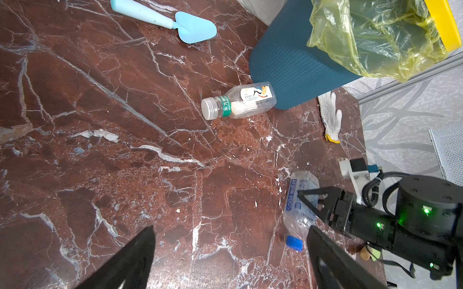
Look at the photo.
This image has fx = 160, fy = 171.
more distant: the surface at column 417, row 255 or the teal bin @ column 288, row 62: the teal bin @ column 288, row 62
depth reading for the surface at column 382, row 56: 23.3 cm
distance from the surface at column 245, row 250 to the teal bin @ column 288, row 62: 36.7 cm
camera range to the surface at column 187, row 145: 30.6 cm
